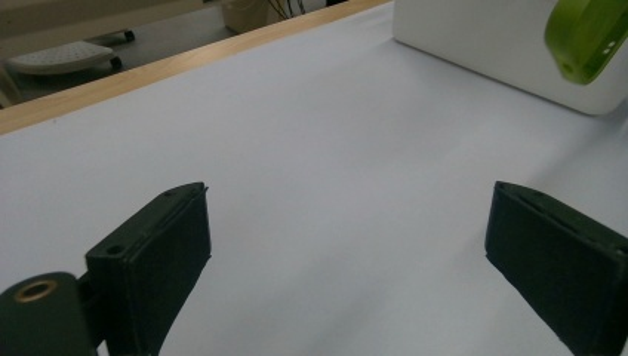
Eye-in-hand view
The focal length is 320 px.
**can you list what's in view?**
gripper jaws, white tabletop, white boxy object, green piece, wheeled base

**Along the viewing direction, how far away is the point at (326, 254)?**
~21.2 cm

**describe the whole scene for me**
two dark gripper jaws are held open over a mostly empty white surface with a wooden edge. a white boxy object and a shiny green piece are at the upper right. past the table there's a grey floor with a wheeled base and some cables.

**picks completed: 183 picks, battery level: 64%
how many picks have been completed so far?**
183 picks have been completed.

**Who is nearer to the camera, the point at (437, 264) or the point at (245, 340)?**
the point at (245, 340)

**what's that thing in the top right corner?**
it's a shiny green curved piece with a few small holes in it, but i can't tell exactly what it's part of.

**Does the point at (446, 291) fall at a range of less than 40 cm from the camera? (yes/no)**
yes

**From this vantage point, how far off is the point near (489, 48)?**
~34.5 cm

